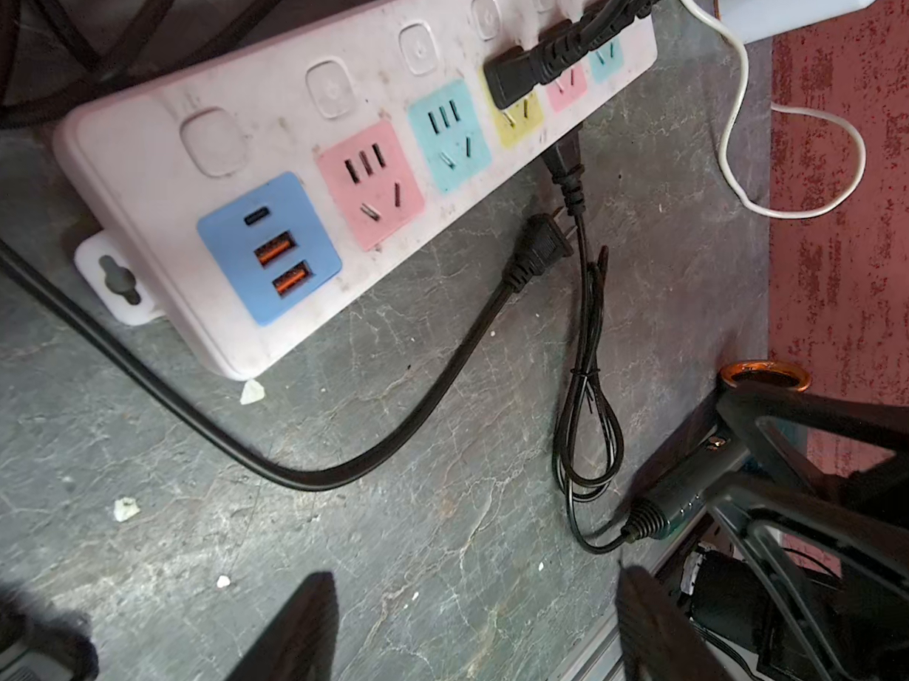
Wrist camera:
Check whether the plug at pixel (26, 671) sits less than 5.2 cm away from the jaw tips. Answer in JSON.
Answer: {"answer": false}
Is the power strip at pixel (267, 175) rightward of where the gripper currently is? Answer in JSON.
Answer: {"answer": false}
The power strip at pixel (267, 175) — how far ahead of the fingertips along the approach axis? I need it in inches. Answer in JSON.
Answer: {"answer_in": 3.5}
